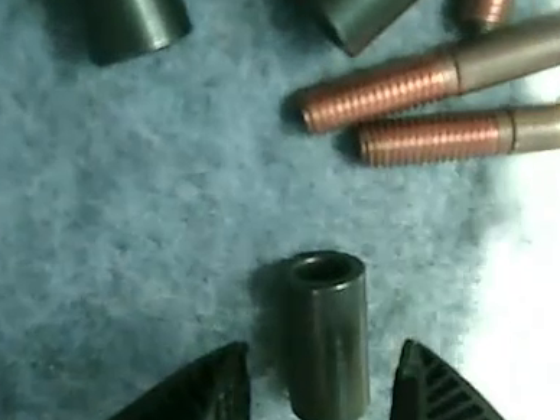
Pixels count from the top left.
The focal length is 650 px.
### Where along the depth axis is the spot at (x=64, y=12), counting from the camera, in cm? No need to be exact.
Approximately 11cm

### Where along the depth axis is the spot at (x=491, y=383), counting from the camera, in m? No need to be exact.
Approximately 0.16m

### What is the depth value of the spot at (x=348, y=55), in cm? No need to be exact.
Approximately 12cm

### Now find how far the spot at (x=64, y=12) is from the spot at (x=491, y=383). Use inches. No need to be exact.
Approximately 5in

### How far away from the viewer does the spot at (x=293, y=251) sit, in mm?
Approximately 137mm

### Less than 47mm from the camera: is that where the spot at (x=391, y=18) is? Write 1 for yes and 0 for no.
0

